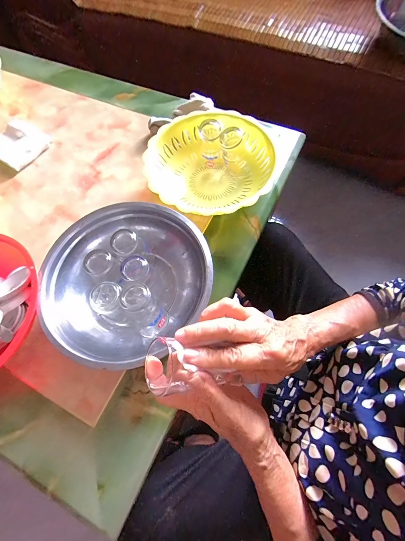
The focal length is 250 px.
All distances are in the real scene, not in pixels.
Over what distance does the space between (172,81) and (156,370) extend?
4.149ft

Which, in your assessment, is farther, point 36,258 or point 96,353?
point 36,258

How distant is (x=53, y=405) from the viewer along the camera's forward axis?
380 mm

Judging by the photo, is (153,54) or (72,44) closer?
(153,54)

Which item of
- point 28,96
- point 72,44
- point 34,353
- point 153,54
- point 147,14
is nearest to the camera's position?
point 34,353

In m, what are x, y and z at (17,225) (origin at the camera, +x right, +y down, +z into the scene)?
(-0.376, -0.091, 0.510)

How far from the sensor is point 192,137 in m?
0.53

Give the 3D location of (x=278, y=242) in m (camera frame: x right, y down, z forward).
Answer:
(0.171, -0.063, 0.570)

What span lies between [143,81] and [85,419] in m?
1.35

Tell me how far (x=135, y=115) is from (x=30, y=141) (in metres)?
0.25

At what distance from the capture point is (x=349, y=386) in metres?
0.28

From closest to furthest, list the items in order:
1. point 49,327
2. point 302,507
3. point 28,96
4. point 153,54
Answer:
point 302,507
point 49,327
point 28,96
point 153,54

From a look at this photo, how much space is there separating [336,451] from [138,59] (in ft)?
4.60

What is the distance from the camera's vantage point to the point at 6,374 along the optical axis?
1.309ft

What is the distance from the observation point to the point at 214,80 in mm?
1061

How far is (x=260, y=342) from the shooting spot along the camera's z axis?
0.24 m

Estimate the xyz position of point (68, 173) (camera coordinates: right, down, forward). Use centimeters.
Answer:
(-29.2, -21.2, 54.9)

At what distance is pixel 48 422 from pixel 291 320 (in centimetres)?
38.0

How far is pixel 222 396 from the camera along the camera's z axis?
232 millimetres

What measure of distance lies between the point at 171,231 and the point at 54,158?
0.36 meters

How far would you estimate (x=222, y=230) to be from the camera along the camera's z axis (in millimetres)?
479

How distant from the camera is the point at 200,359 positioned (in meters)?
0.23

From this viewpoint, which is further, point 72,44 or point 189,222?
point 72,44
